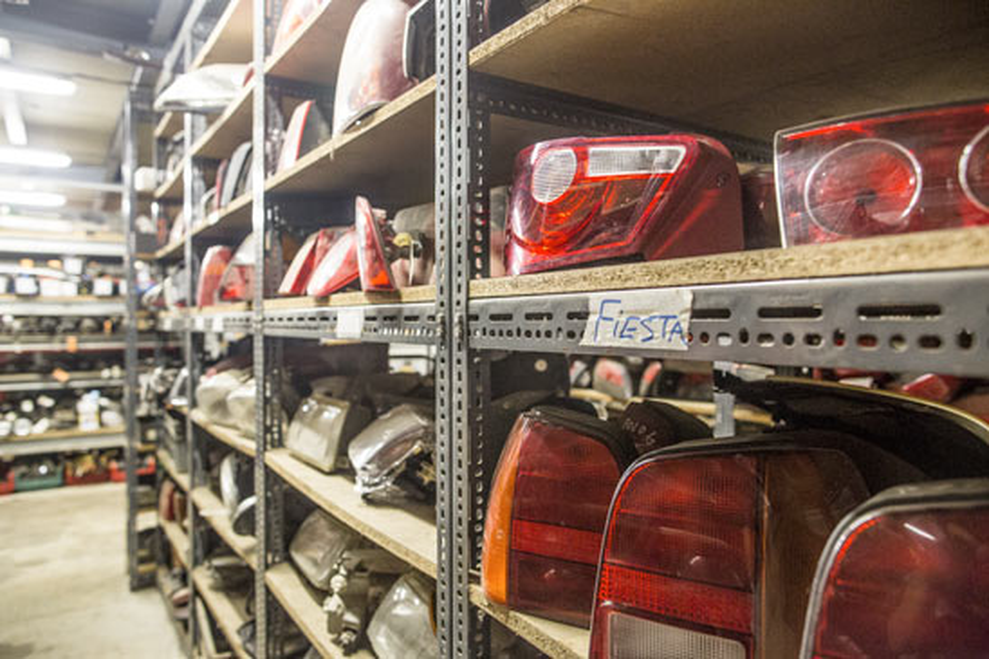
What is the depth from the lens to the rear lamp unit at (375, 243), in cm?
127.1
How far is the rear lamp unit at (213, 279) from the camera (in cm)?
283.2
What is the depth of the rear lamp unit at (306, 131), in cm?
191.7
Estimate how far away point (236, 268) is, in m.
2.48
